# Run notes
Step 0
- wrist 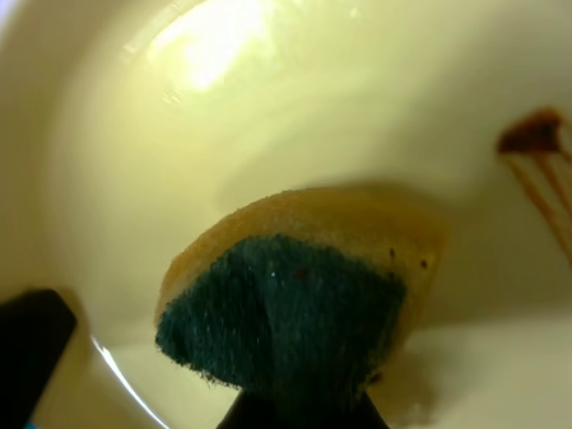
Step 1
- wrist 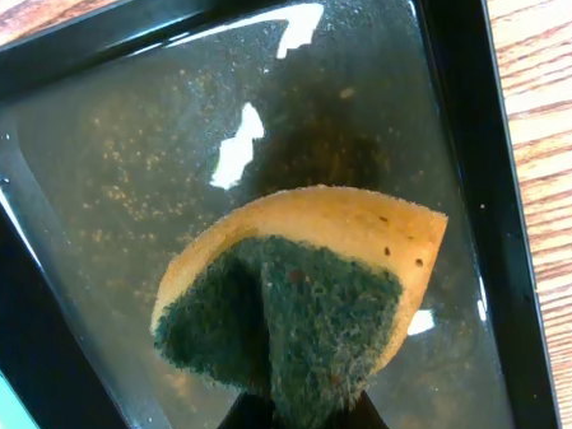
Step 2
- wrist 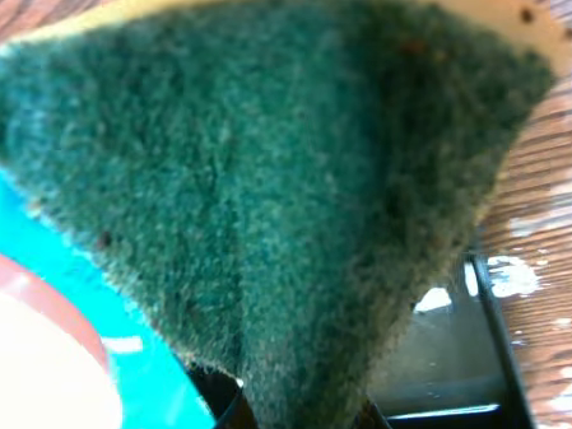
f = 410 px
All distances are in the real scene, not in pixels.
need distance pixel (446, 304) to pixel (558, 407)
9.9 cm.
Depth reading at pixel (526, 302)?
21.8 cm.
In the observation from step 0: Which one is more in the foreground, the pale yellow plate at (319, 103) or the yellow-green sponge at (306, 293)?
The yellow-green sponge.
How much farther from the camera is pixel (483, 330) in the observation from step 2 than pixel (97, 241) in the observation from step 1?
5.3 cm.
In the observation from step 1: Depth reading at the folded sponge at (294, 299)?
6.8 cm.
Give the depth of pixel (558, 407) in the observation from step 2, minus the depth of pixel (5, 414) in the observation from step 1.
3.3 cm.
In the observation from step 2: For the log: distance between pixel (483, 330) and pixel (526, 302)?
2.8 cm.
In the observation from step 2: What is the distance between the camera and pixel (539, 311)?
21.8 cm.
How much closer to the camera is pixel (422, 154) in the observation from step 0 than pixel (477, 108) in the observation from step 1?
3.9 cm.
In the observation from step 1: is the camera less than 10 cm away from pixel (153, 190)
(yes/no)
No.
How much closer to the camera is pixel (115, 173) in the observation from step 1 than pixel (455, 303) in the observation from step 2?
6.1 cm.
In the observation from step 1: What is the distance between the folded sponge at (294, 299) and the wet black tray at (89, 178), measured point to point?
12.9 cm.
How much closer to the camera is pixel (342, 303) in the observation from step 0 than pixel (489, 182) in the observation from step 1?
7.2 cm.
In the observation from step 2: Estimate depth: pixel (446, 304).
22.8 cm.
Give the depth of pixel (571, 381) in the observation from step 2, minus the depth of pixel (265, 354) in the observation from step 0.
16.1 cm.
